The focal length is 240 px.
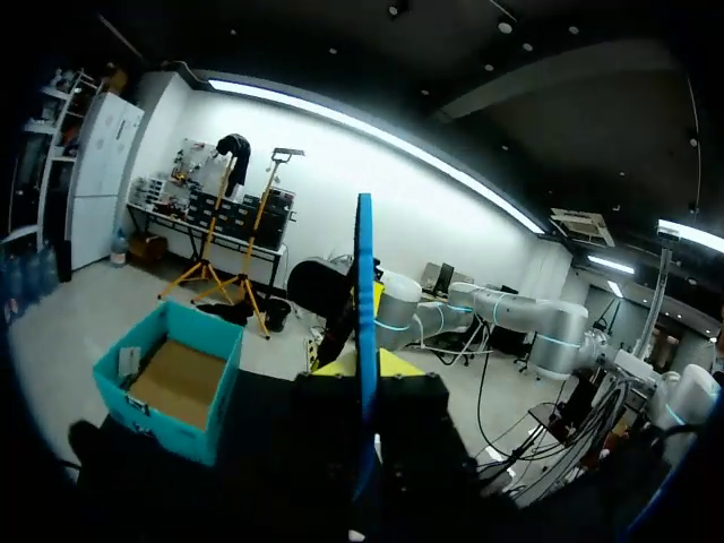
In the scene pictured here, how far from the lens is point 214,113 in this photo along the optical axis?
7.392ft

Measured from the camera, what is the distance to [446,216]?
3374 millimetres

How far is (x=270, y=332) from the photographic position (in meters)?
2.243

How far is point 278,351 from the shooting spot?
6.577 ft

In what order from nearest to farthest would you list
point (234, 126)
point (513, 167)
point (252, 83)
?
point (252, 83)
point (234, 126)
point (513, 167)

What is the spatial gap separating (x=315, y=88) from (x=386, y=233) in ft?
7.278

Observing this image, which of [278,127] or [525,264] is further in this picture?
[525,264]

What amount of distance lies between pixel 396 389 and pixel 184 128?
12.683ft

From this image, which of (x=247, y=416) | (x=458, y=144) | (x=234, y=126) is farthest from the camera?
(x=458, y=144)

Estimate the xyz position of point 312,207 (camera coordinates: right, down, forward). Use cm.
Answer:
(-69.1, -73.8, 289.7)

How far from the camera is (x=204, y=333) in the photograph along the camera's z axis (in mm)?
594

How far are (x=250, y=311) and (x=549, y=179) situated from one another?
503.1cm

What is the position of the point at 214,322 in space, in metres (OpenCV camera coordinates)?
(-0.461, 0.172, 0.595)

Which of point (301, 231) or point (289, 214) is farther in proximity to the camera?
point (301, 231)

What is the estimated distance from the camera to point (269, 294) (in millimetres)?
2803

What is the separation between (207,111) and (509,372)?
594.6 centimetres

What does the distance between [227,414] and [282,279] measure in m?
2.723

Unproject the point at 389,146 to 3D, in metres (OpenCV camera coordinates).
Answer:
(0.298, -1.605, 2.910)

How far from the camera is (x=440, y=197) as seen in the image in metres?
3.271

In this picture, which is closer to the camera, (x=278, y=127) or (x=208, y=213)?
(x=208, y=213)

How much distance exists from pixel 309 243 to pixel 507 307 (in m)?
2.773

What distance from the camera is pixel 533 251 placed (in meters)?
4.049

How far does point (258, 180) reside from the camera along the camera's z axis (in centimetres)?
261.3
